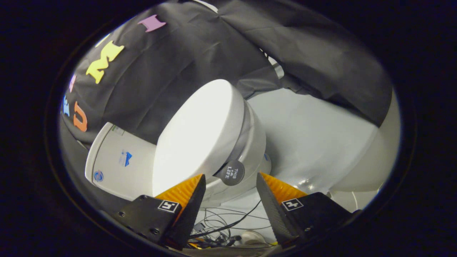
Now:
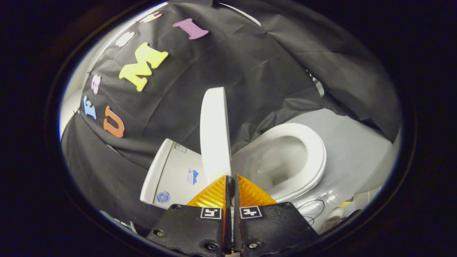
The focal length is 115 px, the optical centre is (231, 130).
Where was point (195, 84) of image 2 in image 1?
[144, 71]
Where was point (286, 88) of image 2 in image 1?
[238, 69]
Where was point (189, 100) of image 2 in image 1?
[139, 87]
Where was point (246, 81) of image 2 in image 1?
[195, 64]
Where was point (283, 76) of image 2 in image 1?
[235, 57]
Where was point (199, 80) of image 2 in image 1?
[148, 67]
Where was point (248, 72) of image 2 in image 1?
[197, 55]
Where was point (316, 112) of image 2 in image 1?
[272, 92]
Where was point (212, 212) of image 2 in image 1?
on the gripper
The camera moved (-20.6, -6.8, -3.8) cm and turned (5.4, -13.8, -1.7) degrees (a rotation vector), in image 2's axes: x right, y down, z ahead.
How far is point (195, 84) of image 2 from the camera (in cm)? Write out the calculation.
Same point in image 1: (144, 71)
Lens distortion: too large to triangulate
Estimated depth: about 77.2 cm
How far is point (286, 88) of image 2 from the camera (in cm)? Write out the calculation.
Same point in image 1: (238, 69)
Lens distortion: too large to triangulate
Estimated depth: about 85.8 cm
